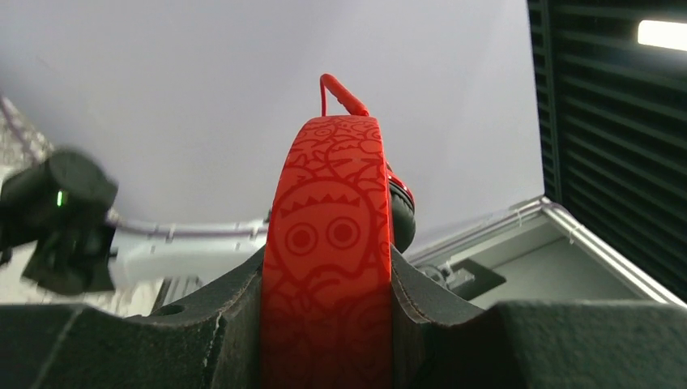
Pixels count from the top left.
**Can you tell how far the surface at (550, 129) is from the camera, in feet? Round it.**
9

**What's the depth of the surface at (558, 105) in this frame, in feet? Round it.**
8

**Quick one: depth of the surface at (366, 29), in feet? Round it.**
2

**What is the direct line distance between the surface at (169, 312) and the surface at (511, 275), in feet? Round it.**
12

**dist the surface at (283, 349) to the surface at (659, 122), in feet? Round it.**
8

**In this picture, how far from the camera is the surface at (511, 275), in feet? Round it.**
11

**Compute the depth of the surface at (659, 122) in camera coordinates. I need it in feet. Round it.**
6

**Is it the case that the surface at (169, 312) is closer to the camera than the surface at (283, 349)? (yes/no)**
yes

